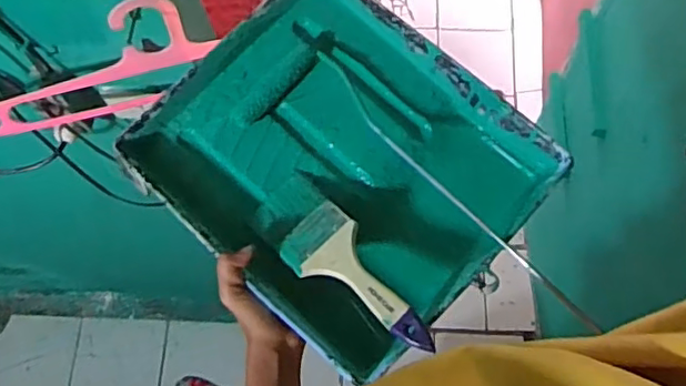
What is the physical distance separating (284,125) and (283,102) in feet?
0.10

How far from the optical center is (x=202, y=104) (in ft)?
2.22

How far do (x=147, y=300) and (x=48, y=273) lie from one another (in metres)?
0.36

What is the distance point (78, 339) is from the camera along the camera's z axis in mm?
2345

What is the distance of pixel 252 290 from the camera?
0.59 meters

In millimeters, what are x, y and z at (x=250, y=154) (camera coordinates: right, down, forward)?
(-94, -39, 669)

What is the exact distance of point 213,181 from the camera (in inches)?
26.04

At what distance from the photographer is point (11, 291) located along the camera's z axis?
2.35 metres

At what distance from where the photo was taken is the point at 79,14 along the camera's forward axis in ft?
2.50

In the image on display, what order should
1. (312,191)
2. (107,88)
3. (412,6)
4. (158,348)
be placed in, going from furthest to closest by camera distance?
1. (412,6)
2. (158,348)
3. (107,88)
4. (312,191)

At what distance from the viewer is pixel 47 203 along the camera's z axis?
2.27 m

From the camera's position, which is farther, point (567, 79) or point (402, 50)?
point (567, 79)

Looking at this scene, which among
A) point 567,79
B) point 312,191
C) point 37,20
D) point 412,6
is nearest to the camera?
point 312,191

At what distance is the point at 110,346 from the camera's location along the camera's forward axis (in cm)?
231.9

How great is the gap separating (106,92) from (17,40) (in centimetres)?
14.3

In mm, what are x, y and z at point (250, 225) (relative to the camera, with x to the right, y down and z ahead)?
(-90, 32, 640)

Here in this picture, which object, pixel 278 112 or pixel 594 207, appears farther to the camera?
pixel 594 207

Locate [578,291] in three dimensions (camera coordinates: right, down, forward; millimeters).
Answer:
(658, 274, 1845)

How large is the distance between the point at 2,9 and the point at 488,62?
227.6cm

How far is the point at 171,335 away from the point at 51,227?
567 mm

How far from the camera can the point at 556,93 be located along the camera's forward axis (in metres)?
2.09

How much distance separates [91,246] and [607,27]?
1820 mm

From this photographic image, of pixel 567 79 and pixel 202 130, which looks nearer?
pixel 202 130
